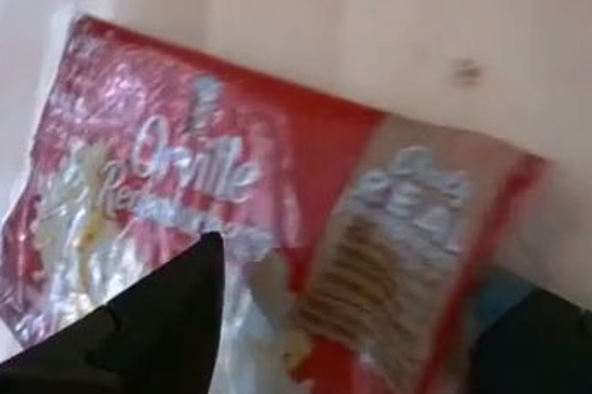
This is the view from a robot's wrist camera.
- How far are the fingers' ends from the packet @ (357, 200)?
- ~0.016 meters.
